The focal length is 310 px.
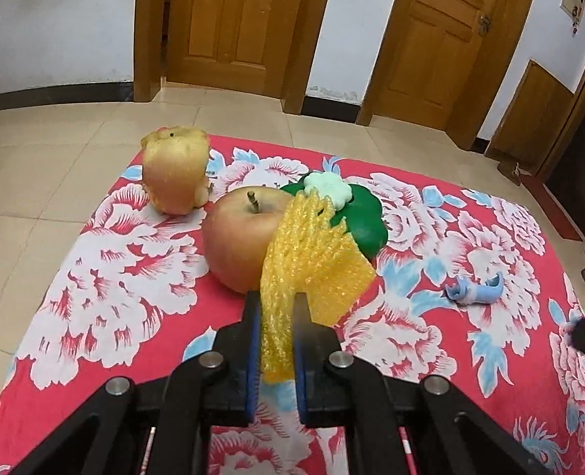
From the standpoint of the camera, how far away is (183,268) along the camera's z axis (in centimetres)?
20.4

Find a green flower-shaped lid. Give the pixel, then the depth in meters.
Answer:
(362, 221), 0.235 meters

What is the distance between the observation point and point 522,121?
1.78 m

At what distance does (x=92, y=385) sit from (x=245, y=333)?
0.395 feet

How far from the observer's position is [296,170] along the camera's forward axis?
313 mm

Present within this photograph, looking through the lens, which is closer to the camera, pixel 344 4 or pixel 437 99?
pixel 344 4

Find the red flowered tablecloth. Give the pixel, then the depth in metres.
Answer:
(125,271), 0.189 metres

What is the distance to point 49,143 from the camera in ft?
3.64

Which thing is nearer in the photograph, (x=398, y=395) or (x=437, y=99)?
(x=398, y=395)

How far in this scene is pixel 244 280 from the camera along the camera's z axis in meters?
0.17

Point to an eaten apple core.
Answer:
[175,177]

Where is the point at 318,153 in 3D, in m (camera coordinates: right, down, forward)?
(0.030, -0.097, 0.345)

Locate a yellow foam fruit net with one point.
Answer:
[309, 261]

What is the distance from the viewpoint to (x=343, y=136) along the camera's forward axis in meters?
1.63

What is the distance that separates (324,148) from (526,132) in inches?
72.32

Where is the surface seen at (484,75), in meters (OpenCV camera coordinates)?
(1.381, -1.118, 1.636)

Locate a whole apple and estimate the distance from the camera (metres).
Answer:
(237,236), 0.163 metres

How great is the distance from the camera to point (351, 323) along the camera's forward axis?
200 millimetres

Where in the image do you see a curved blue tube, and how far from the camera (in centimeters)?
[474, 291], 21.7 centimeters

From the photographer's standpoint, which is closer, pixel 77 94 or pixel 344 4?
pixel 344 4

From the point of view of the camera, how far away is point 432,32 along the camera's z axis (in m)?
1.53

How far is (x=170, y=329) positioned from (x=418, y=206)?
27.0 cm

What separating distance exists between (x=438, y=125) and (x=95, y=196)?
2.31m
